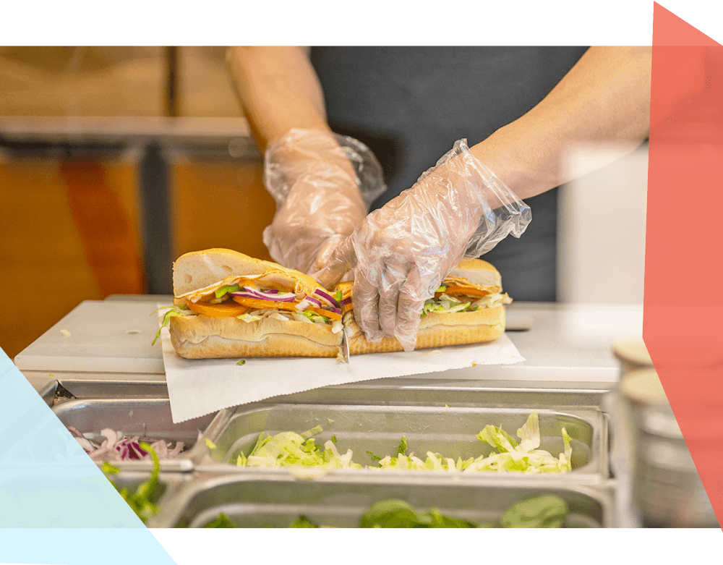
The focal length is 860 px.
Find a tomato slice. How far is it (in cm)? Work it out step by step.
Location: (264, 304)
Opposite edges: (231, 299), (296, 307)
Size in the image = sqrt((296 - 231)^2 + (307 - 299)^2) = 65 px
Real size: about 5.9 cm
Distance = focal length * real size / size in the image = 860 * 5.9 / 65 = 78.1 cm
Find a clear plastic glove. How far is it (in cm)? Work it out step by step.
Location: (424, 241)
Opposite edges: (354, 307), (495, 176)
Size in the image = sqrt((495 - 354)^2 + (307 - 176)^2) = 192 px
Real size: about 16.8 cm
Distance = focal length * real size / size in the image = 860 * 16.8 / 192 = 75.2 cm
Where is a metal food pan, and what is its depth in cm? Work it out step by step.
Location: (361, 495)
Opposite edges: (162, 503), (614, 499)
Size in the image = sqrt((614 - 162)^2 + (503 - 499)^2) = 452 px
Real size: about 31.2 cm
Distance = focal length * real size / size in the image = 860 * 31.2 / 452 = 59.4 cm
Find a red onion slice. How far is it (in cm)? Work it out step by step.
Location: (265, 295)
Opposite edges: (229, 293), (296, 298)
Size in the image = sqrt((296 - 229)^2 + (298 - 293)^2) = 67 px
Real size: about 6.1 cm
Distance = focal length * real size / size in the image = 860 * 6.1 / 67 = 78.3 cm
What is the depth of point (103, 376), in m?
0.77
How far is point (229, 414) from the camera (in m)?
0.71
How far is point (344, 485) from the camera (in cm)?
59.5
